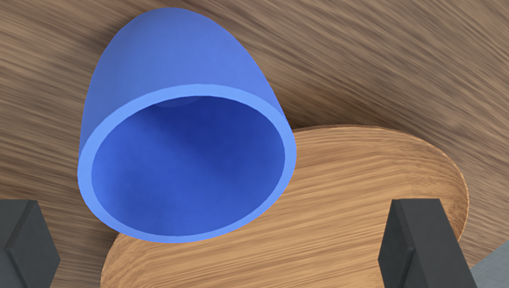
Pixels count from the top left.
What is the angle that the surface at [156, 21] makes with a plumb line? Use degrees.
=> 11°.
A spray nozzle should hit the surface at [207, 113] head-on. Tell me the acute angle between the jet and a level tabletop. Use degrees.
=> 18°.
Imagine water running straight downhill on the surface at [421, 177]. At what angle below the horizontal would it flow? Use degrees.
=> 25°.
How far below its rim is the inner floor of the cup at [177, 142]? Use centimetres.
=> 7.7 cm.
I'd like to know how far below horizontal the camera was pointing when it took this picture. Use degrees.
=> 46°.
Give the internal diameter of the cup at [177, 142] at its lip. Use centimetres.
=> 7.2 cm.
